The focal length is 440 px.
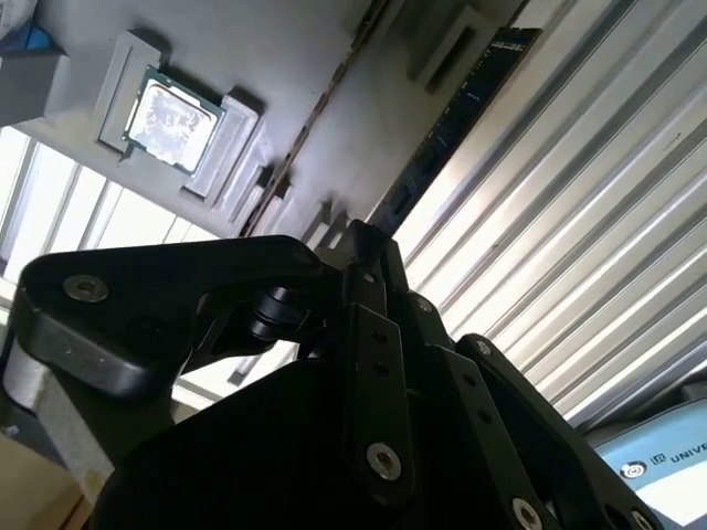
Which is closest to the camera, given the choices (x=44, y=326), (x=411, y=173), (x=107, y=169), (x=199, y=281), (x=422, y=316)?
(x=44, y=326)

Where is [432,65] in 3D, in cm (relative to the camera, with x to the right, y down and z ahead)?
(3.5, -8.8, 19.2)

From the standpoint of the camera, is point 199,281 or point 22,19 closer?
point 199,281

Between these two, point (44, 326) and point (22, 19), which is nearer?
point (44, 326)

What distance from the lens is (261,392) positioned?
3.03 inches

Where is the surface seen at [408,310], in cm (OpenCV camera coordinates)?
(1.5, 1.2, 11.7)

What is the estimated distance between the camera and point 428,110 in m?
0.203

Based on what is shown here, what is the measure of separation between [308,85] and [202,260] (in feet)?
0.442

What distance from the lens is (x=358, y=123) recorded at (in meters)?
0.207

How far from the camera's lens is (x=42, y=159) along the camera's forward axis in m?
0.225

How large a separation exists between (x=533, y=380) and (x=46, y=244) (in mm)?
320

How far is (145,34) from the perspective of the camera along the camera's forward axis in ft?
0.619

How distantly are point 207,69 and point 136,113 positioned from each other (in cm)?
3.8

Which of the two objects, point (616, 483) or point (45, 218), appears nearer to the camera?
point (616, 483)

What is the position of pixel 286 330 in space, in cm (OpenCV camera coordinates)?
(-1.6, 1.7, 10.9)

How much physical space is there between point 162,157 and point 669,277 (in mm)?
294

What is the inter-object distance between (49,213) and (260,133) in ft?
0.433

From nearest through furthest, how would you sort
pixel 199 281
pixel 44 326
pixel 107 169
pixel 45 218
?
pixel 44 326
pixel 199 281
pixel 107 169
pixel 45 218

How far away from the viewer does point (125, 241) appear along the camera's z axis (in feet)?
0.814

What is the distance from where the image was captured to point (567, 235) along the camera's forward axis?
249 millimetres

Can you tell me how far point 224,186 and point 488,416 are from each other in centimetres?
17.7

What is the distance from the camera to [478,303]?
271 millimetres

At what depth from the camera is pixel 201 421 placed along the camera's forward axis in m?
0.067
